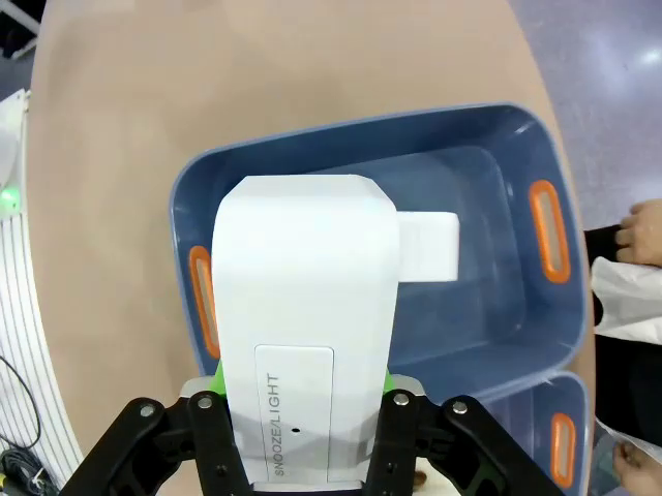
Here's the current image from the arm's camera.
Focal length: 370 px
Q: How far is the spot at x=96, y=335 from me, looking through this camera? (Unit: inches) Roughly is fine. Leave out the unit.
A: 13
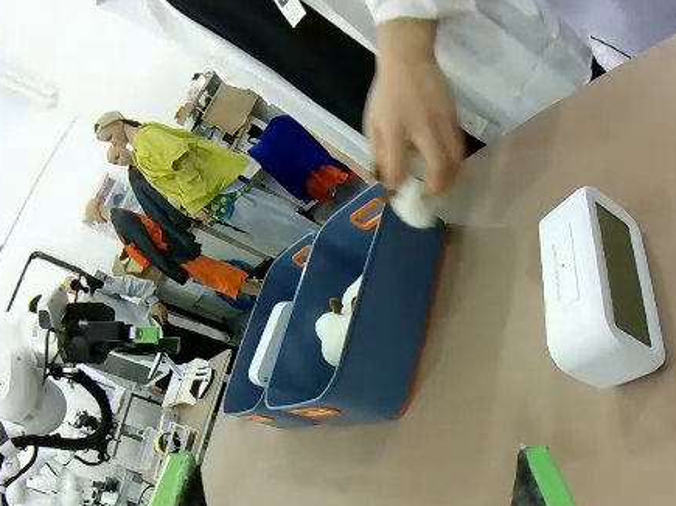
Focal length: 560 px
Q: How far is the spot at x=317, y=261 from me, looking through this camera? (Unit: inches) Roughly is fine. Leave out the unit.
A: 31
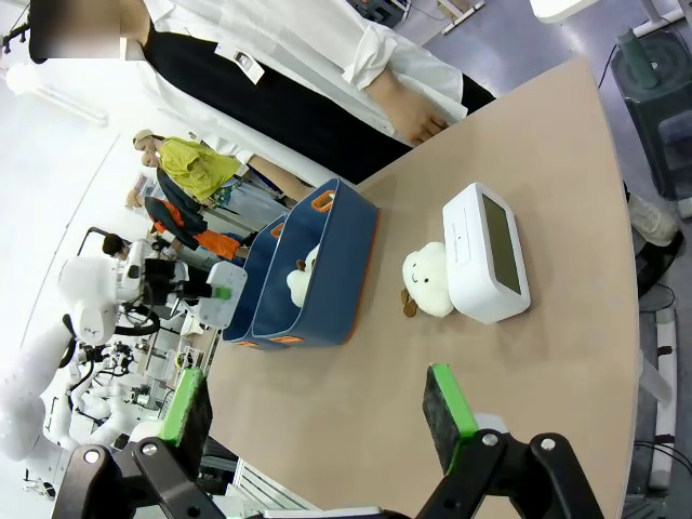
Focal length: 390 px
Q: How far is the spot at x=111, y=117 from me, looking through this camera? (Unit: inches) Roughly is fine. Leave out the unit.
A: 161
